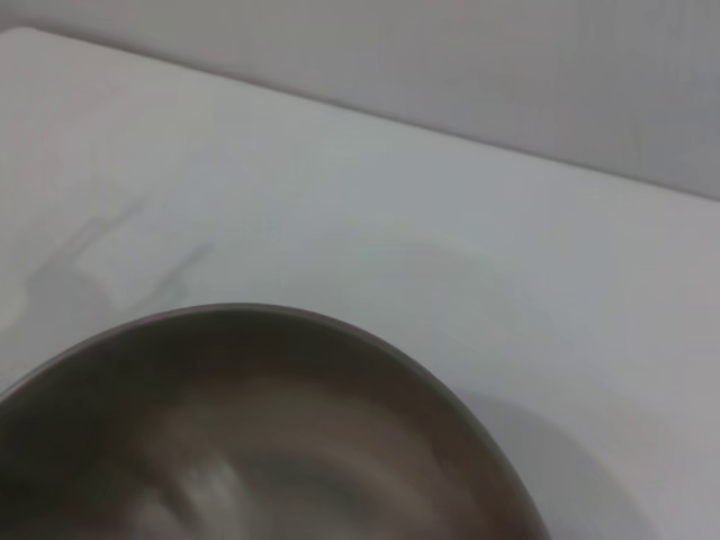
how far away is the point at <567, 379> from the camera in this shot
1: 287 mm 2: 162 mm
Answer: 1
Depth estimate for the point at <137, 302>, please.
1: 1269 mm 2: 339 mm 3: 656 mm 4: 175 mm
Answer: 2
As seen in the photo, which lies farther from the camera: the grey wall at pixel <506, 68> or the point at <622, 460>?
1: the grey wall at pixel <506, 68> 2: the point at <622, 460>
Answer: 1
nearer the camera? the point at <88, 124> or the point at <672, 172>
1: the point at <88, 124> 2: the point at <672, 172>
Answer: 2
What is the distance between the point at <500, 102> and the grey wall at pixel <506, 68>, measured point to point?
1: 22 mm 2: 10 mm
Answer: 1
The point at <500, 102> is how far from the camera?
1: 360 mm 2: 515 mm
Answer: 1
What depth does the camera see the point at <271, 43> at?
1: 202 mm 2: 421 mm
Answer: 2
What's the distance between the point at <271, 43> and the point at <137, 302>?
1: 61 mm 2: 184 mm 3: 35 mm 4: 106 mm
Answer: 2
